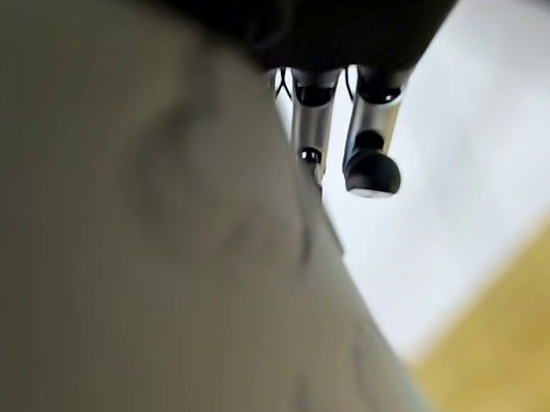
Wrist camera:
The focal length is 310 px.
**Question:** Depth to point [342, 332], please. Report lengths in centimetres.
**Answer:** 11.0 centimetres

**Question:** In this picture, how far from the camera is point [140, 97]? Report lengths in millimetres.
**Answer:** 63 millimetres

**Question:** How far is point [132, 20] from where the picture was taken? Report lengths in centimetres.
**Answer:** 6.6 centimetres

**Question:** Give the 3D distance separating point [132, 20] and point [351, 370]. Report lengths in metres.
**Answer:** 0.103 metres

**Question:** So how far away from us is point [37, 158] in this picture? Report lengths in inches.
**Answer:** 2.4 inches

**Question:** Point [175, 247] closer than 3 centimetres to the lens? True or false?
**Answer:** False

